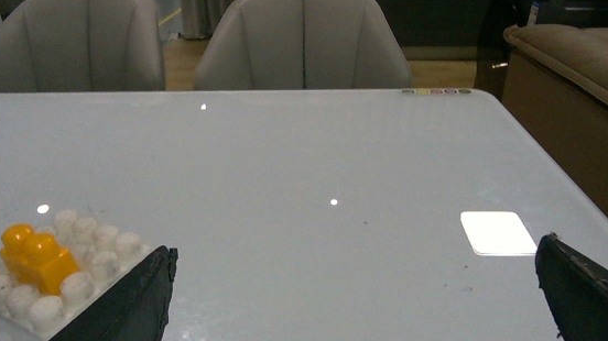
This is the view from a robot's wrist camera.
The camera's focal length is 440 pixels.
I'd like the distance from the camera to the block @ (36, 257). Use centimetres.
38.7 centimetres
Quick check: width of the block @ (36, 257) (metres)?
0.071 metres
